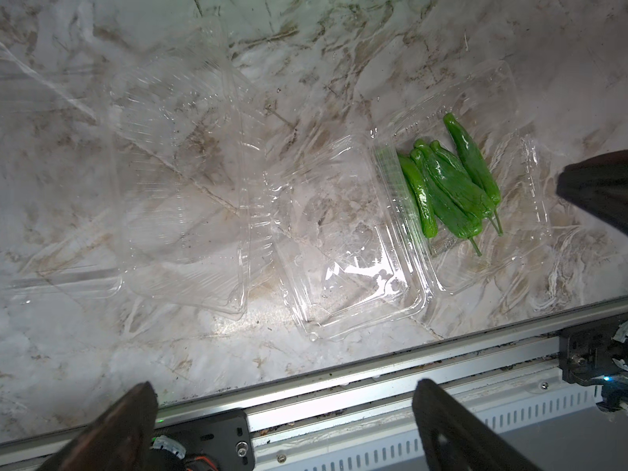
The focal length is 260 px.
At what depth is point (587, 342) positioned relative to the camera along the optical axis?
37.6 cm

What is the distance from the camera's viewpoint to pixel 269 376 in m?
0.288

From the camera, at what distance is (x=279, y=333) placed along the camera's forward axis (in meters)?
0.286

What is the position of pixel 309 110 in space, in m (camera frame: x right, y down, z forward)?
(-0.007, -0.117, 0.271)

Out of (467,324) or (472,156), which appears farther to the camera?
(467,324)

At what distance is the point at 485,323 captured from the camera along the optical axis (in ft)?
1.145

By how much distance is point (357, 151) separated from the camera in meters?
0.288

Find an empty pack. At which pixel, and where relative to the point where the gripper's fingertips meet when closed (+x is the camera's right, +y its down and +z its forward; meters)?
(183, 195), offset (-0.119, -0.090, 0.155)

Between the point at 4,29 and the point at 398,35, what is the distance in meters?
0.357

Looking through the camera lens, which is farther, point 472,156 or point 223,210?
point 472,156

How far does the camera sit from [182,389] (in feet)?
0.872

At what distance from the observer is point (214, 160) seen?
25.3cm

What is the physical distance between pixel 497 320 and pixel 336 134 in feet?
0.960

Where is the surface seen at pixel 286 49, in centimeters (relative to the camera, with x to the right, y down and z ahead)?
(-2.9, -16.9, 26.0)

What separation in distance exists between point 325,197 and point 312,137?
5.9cm

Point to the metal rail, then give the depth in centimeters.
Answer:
(321,375), 30.3 centimeters

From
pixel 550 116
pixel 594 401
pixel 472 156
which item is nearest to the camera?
pixel 472 156

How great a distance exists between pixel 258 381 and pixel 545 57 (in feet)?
1.528

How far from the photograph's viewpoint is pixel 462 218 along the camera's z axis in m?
0.293
